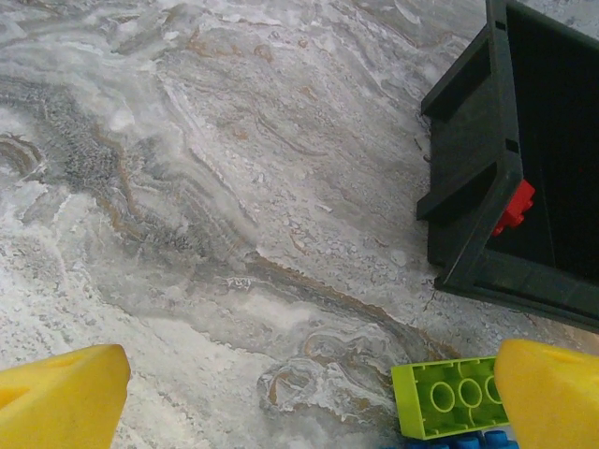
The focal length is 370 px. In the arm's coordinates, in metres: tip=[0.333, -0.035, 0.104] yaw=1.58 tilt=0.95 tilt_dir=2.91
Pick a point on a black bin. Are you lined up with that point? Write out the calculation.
Black bin: pixel (512, 111)
Spot straight below the gripper: (248, 383)
Error right in the image: about 0.108 m
Error up in the image: about 0.120 m
Image right, in the arm's axes = (cos(yaw), sin(yaw)) = (cos(1.58), sin(1.58)) = (-0.009, 1.000)
Image up, in the arm's axes = (-sin(yaw), cos(yaw)) = (-1.000, -0.009)
Move = error right * image right + error up * image up = 0.108 * (-0.009, 1.000) + 0.120 * (-1.000, -0.009) = (-0.121, 0.107) m
Goal = tip + move = (0.333, -0.035) + (-0.121, 0.107) = (0.212, 0.072) m
Distance to move = sqrt((-0.121)^2 + 0.107^2) = 0.162 m
Lined up (within 0.02 m)? 0.162 >= 0.02, so no
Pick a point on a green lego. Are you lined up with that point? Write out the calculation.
Green lego: pixel (445, 398)
Spot straight below the gripper: (248, 383)
Error right in the image: about 0.092 m
Error up in the image: about -0.007 m
Image right, in the arm's axes = (cos(yaw), sin(yaw)) = (cos(1.58), sin(1.58)) = (-0.009, 1.000)
Image up, in the arm's axes = (-sin(yaw), cos(yaw)) = (-1.000, -0.009)
Move = error right * image right + error up * image up = 0.092 * (-0.009, 1.000) + (-0.007) * (-1.000, -0.009) = (0.006, 0.092) m
Goal = tip + move = (0.333, -0.035) + (0.006, 0.092) = (0.339, 0.057) m
Distance to move = sqrt(0.006^2 + 0.092^2) = 0.092 m
Lined up (within 0.02 m)? 0.092 >= 0.02, so no
